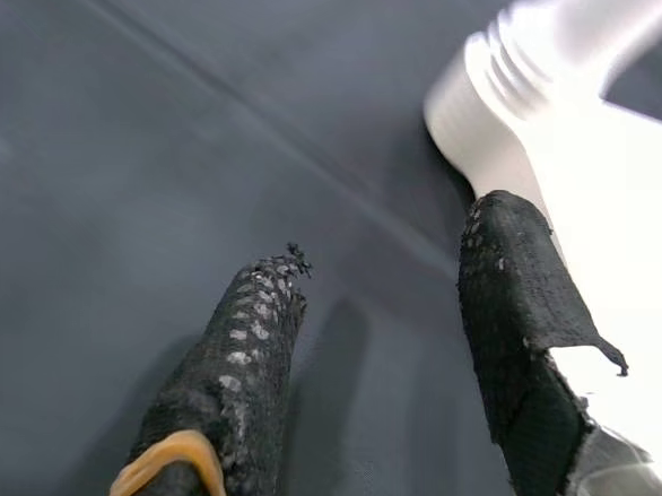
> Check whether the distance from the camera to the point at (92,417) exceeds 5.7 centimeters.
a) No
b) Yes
b
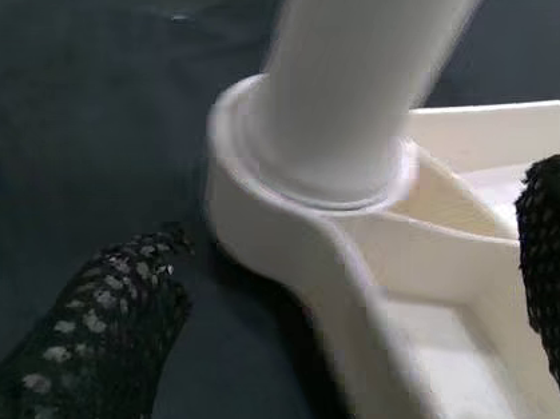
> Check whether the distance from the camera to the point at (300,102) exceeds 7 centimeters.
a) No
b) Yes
b
